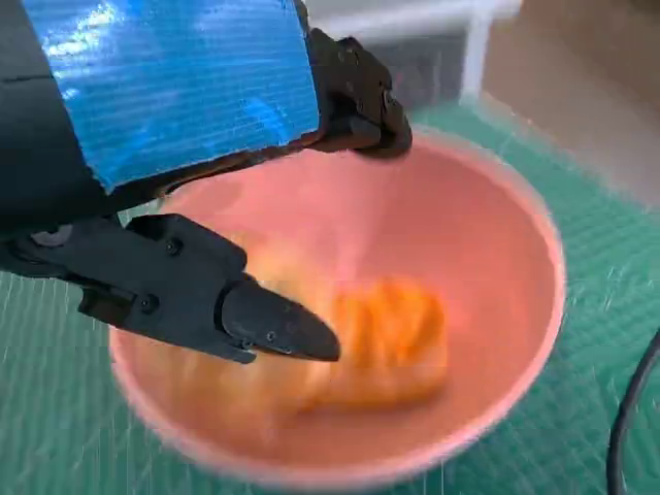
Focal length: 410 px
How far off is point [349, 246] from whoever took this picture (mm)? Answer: About 264 millimeters.
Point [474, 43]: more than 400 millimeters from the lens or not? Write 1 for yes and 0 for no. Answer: 1
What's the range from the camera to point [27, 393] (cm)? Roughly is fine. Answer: About 26 centimeters.
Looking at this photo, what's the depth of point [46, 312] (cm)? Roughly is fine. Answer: About 31 centimeters.
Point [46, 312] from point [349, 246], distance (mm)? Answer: About 243 millimeters.
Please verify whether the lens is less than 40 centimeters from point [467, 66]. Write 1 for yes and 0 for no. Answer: 0
